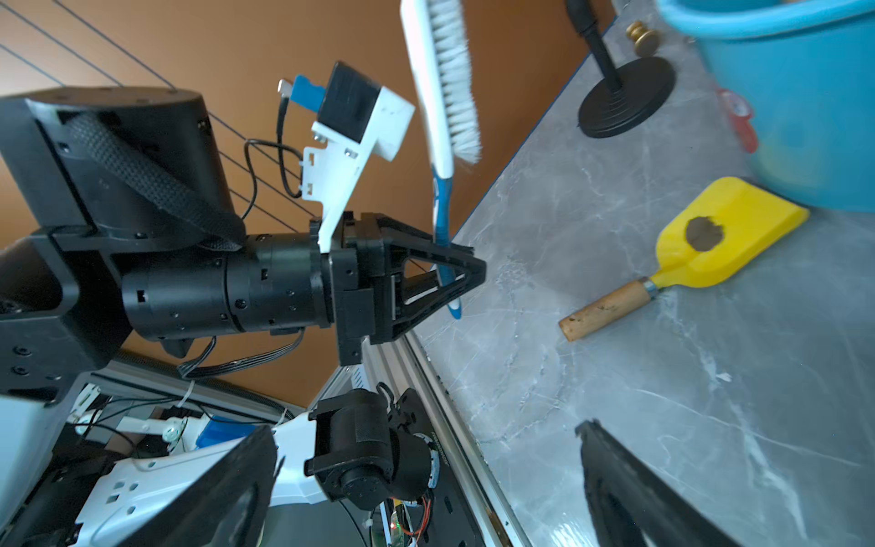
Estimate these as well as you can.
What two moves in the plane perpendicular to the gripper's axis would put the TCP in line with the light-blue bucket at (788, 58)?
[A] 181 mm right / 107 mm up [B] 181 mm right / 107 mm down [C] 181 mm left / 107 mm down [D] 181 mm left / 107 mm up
[A] 181 mm right / 107 mm up
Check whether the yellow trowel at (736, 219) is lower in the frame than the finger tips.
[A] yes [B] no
[B] no
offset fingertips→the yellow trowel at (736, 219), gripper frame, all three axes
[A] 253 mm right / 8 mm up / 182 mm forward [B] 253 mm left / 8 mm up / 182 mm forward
[A] 253 mm right / 8 mm up / 182 mm forward
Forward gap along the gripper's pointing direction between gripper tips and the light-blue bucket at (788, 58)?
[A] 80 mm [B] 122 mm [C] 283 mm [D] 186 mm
[B] 122 mm
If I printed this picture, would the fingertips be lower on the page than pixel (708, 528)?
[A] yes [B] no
[B] no
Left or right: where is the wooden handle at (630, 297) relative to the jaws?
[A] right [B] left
[A] right
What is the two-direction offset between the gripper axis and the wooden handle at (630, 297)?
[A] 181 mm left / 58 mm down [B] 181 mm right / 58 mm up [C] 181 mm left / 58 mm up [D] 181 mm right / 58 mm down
[D] 181 mm right / 58 mm down
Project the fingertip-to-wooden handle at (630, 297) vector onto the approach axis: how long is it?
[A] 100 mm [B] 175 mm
[B] 175 mm
